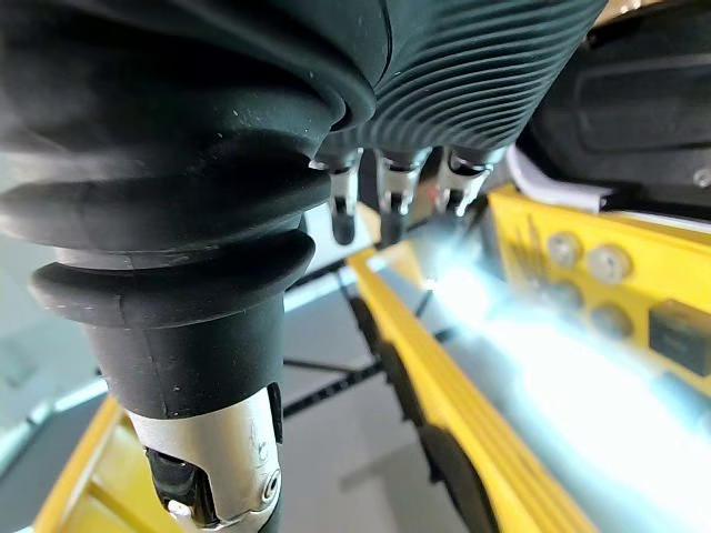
**Question:** What's the straight distance from pixel <256, 294> over to pixel <241, 238> in inches?
**Answer:** 0.5 in

**Question:** Quick one: depth of pixel <241, 238>?
A) 2.5 in B) 1.3 in
**Answer:** A)

**Question:** Depth of pixel <256, 294> from the viewer?
A) 5.5 in B) 1.8 in C) 2.6 in D) 3.8 in
**Answer:** C)

**Question:** How far back from the lens is pixel <303, 225>?
A) 5.8 in B) 3.5 in C) 9.6 in
**Answer:** B)

**Question:** What's the camera's distance to pixel <310, 188>?
A) 2.7 in B) 1.4 in
**Answer:** A)

**Question:** What's the camera depth reading for pixel <457, 51>?
A) 2.8 in B) 1.9 in
**Answer:** A)

**Question:** I want to know how far pixel <542, 30> is from the camera.
A) 1.0 in B) 2.8 in C) 1.7 in D) 4.5 in
**Answer:** B)

